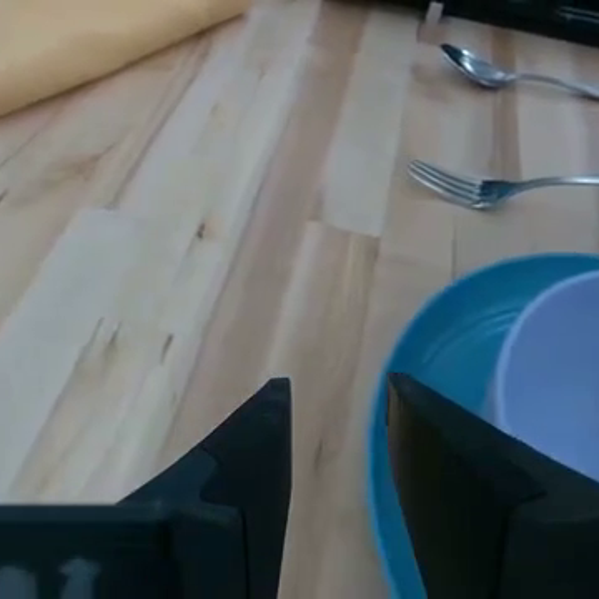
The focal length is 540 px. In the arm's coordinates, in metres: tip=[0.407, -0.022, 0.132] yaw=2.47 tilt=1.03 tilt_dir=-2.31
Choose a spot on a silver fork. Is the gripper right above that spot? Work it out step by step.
Silver fork: pixel (478, 193)
Spot straight below the gripper: (272, 565)
Gap right in the picture ~ 0.129 m
Gap up in the picture ~ 0.225 m
Picture right, in the arm's axes = (cos(yaw), sin(yaw)) = (cos(2.47), sin(2.47)) = (-0.783, 0.622)
Picture up, in the arm's axes = (-sin(yaw), cos(yaw)) = (-0.622, -0.783)
Move = gap right * picture right + gap up * picture up = 0.129 * (-0.783, 0.622) + 0.225 * (-0.622, -0.783) = (-0.241, -0.096) m
New position = tip + move = (0.407, -0.022) + (-0.241, -0.096) = (0.166, -0.118) m
Length of the move = sqrt((-0.241)**2 + (-0.096)**2) = 0.259 m
Lined up (within 0.02 m)? 0.259 >= 0.02, so no
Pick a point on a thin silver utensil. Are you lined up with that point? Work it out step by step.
Thin silver utensil: pixel (475, 67)
Spot straight below the gripper: (272, 565)
Gap right in the picture ~ 0.151 m
Gap up in the picture ~ 0.363 m
Picture right, in the arm's axes = (cos(yaw), sin(yaw)) = (cos(2.47), sin(2.47)) = (-0.783, 0.622)
Picture up, in the arm's axes = (-sin(yaw), cos(yaw)) = (-0.622, -0.783)
Move = gap right * picture right + gap up * picture up = 0.151 * (-0.783, 0.622) + 0.363 * (-0.622, -0.783) = (-0.344, -0.190) m
New position = tip + move = (0.407, -0.022) + (-0.344, -0.190) = (0.063, -0.212) m
Length of the move = sqrt((-0.344)**2 + (-0.190)**2) = 0.393 m
Lined up (within 0.02 m)? 0.393 >= 0.02, so no
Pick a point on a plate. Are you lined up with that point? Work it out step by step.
Plate: pixel (445, 351)
Spot straight below the gripper: (272, 565)
Gap right in the picture ~ 0.080 m
Gap up in the picture ~ 0.093 m
Picture right, in the arm's axes = (cos(yaw), sin(yaw)) = (cos(2.47), sin(2.47)) = (-0.783, 0.622)
Picture up, in the arm's axes = (-sin(yaw), cos(yaw)) = (-0.622, -0.783)
Move = gap right * picture right + gap up * picture up = 0.080 * (-0.783, 0.622) + 0.093 * (-0.622, -0.783) = (-0.120, -0.023) m
New position = tip + move = (0.407, -0.022) + (-0.120, -0.023) = (0.287, -0.045) m
Length of the move = sqrt((-0.120)**2 + (-0.023)**2) = 0.122 m
Lined up (within 0.02 m)? 0.122 >= 0.02, so no
